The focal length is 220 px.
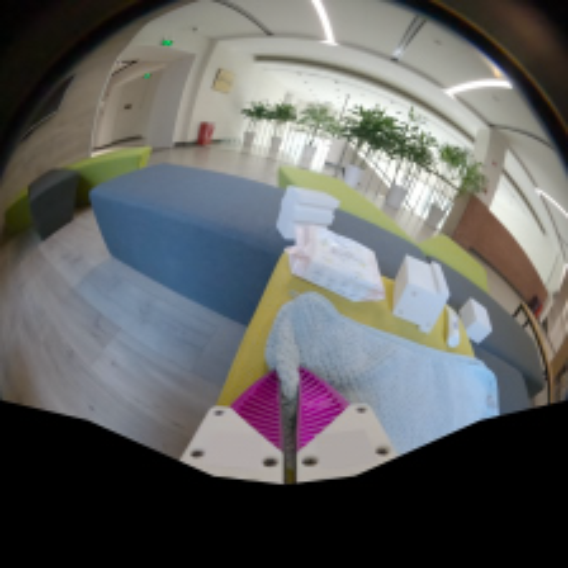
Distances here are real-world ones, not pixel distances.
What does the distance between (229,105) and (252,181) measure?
5.704 meters

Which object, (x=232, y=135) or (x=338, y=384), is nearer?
(x=338, y=384)

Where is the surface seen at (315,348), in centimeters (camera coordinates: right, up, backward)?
(2.9, -6.1, -20.2)

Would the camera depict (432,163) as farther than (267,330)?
Yes

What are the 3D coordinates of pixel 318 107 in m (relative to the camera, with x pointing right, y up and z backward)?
(0.918, 4.765, -4.530)

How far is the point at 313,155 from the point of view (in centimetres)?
519.0

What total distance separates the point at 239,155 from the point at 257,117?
8.230 feet

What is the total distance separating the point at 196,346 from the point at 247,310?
203 mm

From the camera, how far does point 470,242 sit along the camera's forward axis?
337.5cm

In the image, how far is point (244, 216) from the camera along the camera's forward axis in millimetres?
560

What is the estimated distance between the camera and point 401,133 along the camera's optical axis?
2.749 meters

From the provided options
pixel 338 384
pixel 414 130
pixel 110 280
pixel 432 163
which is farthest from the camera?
pixel 432 163

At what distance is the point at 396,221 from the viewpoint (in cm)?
281.7

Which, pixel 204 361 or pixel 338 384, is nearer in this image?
pixel 338 384

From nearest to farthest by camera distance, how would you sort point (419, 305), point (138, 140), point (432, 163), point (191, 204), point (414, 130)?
point (419, 305) → point (191, 204) → point (414, 130) → point (432, 163) → point (138, 140)

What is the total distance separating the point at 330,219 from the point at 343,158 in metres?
4.731

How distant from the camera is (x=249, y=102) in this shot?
491.2 cm

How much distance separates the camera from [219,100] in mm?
3844

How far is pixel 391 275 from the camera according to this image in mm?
523

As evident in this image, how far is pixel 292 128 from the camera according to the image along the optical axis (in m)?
5.040

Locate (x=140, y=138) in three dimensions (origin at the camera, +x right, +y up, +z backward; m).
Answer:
(-4.701, 4.755, -4.802)

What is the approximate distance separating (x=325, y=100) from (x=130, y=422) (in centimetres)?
730.9

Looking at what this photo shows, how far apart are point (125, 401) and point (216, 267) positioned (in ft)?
1.581
